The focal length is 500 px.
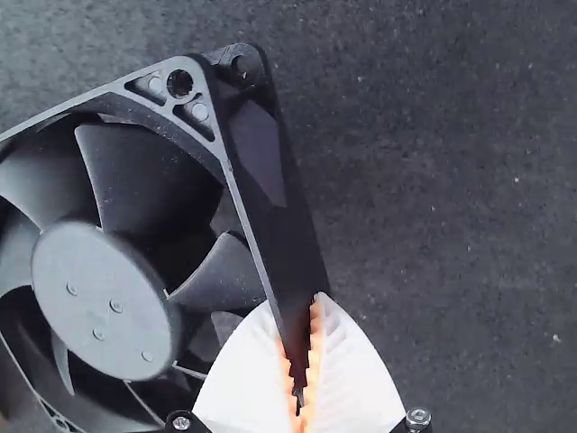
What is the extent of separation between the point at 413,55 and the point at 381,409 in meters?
0.113

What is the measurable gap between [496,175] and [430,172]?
0.084 feet

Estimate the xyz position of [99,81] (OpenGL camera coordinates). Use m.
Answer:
(-0.076, 0.057, -0.172)

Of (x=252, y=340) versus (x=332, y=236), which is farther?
(x=332, y=236)

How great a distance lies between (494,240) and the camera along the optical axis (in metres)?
0.178

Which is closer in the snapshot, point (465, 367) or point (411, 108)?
point (411, 108)

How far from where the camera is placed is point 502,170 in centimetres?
16.7

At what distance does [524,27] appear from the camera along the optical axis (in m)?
0.144

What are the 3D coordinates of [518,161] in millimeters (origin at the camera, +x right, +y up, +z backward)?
(82, 24, -164)

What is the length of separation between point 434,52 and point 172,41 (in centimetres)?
9.2

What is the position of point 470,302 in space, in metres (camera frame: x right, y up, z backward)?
(0.071, -0.031, -0.189)

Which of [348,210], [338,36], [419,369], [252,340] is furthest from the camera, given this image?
[419,369]

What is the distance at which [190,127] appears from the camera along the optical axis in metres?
0.110

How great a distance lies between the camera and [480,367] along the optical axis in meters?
0.200

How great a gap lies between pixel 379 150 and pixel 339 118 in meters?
0.018

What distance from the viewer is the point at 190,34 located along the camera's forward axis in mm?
161

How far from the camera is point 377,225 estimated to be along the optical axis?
181 millimetres

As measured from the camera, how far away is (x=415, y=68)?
0.157 meters

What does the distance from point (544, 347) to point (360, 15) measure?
0.160 meters

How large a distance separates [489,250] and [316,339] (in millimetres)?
87

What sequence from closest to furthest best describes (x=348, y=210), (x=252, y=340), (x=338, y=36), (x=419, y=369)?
(x=252, y=340) → (x=338, y=36) → (x=348, y=210) → (x=419, y=369)

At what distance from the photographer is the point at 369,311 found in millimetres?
196
